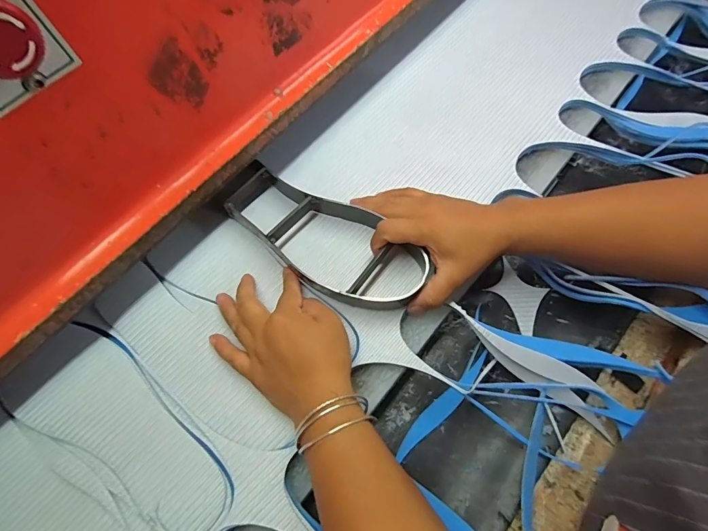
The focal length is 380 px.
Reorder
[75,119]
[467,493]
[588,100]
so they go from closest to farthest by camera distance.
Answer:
[75,119] → [467,493] → [588,100]

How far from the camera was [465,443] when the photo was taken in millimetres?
366

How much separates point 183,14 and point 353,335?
297mm

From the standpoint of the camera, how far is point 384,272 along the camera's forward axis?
40.0cm

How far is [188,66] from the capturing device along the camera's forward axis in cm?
30.9

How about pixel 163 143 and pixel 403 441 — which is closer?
pixel 163 143

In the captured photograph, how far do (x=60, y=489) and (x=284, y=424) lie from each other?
0.626 feet

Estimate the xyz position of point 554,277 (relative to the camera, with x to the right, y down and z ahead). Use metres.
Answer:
(0.209, 0.012, 0.400)

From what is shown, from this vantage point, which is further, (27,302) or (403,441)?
(403,441)

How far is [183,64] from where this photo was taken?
1.004 ft

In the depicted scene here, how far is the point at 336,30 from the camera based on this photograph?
41.7cm

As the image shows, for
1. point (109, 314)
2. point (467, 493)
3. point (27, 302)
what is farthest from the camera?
point (109, 314)

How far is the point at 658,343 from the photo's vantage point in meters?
0.381

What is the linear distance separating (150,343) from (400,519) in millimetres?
278

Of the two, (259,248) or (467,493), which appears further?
(259,248)

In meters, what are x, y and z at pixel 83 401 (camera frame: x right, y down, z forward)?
(-0.251, 0.127, 0.357)

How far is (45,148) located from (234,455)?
0.274m

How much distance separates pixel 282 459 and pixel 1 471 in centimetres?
24.5

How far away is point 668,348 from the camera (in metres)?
0.377

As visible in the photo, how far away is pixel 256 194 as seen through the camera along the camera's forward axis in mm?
429

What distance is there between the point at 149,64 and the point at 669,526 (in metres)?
0.409

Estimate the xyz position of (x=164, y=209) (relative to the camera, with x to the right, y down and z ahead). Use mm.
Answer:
(-173, -51, 351)

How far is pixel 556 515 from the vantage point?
12.87 inches
